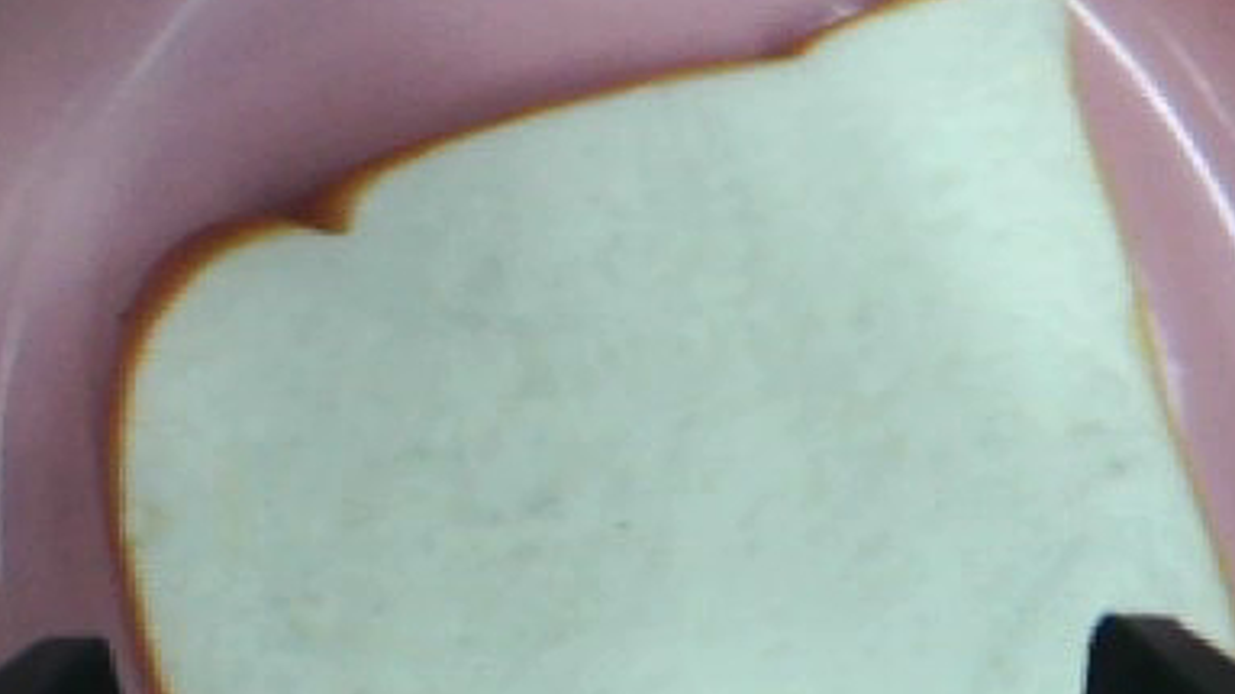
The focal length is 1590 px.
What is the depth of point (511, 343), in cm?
18.2
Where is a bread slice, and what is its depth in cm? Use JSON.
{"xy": [633, 521], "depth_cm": 18.3}
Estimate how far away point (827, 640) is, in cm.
18.8
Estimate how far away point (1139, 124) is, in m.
0.218
